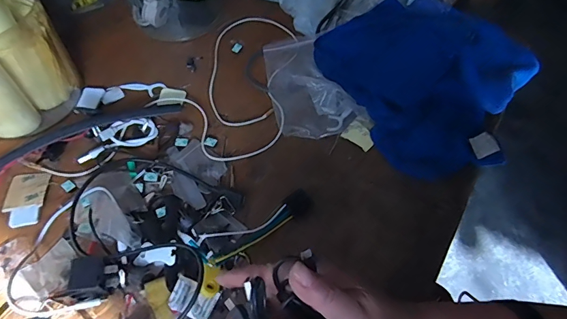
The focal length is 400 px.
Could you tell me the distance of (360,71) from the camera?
45.9 cm

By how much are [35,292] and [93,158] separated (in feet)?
0.463

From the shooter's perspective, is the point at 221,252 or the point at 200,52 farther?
the point at 200,52

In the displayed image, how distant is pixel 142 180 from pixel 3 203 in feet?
0.449

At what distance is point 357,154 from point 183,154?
0.193 metres

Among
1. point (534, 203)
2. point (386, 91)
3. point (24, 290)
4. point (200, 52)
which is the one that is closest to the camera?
point (24, 290)

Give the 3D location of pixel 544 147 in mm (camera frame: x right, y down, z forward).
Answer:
(947, -42, 1374)

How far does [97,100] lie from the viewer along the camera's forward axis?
503 millimetres

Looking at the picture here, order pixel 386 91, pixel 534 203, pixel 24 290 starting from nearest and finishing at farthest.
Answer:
pixel 24 290 → pixel 386 91 → pixel 534 203

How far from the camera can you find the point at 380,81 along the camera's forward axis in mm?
451

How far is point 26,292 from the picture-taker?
14.95 inches

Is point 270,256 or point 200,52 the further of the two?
point 200,52

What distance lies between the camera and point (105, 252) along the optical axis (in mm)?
393

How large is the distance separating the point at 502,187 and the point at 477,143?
0.965 metres

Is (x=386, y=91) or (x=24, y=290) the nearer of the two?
(x=24, y=290)

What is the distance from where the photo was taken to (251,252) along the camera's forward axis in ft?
1.294

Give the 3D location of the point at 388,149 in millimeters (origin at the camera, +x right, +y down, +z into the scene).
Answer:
(117, -11, 439)

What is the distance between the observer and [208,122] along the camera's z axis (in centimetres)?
48.5

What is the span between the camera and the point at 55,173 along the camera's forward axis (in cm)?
45.3

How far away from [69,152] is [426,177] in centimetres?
38.9

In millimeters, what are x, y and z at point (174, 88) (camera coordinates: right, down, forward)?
(-133, -88, 508)

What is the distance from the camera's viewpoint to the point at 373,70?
45.7 centimetres

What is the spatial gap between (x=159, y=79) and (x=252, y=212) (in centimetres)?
22.9
